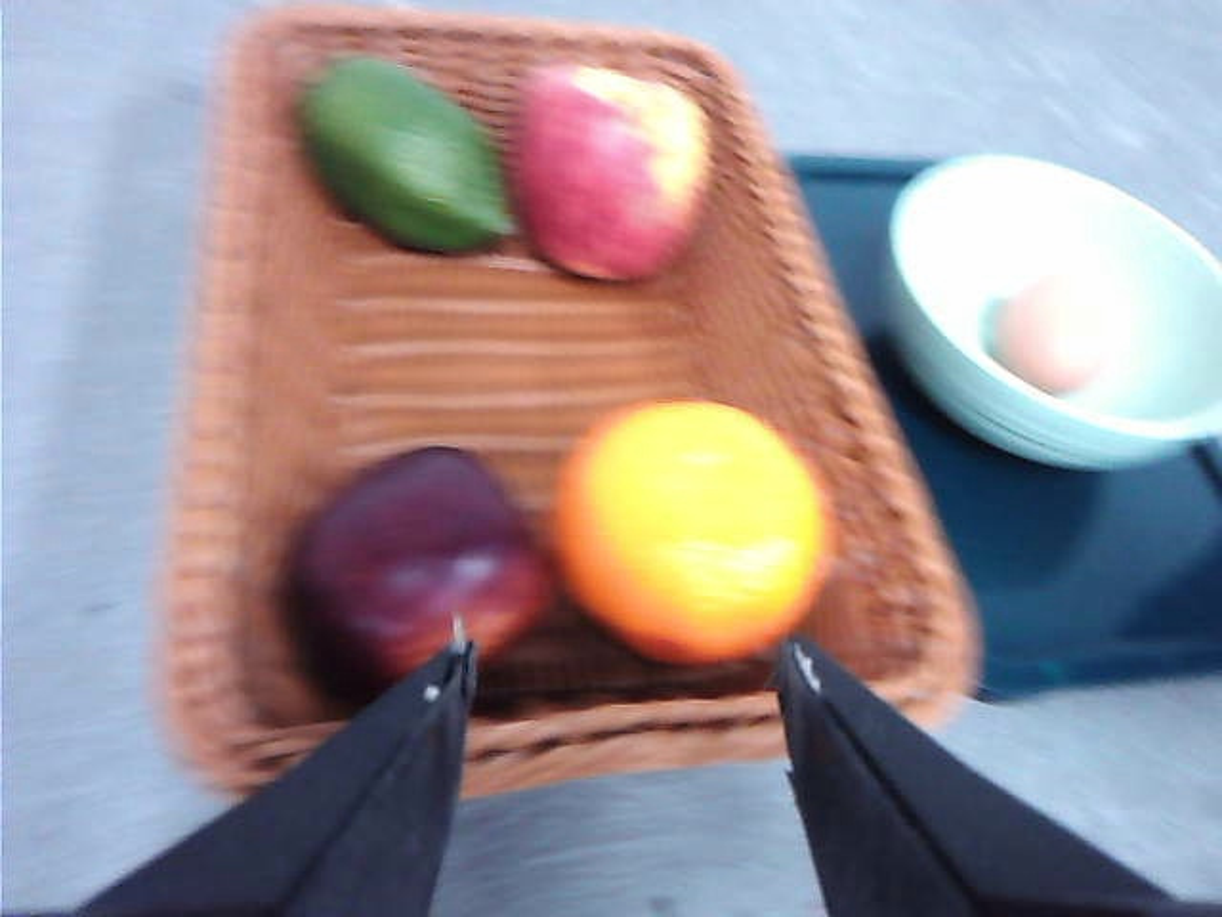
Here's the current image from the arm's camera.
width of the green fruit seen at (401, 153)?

roughly 56 millimetres

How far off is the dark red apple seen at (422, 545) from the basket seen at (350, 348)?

Roughly 128 millimetres.

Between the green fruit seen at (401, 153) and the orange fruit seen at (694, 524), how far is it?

They're about 176 millimetres apart.

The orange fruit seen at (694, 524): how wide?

Somewhere near 75 millimetres.

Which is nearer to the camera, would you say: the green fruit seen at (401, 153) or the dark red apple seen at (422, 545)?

The dark red apple.

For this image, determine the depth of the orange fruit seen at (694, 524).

It's about 222 millimetres away.

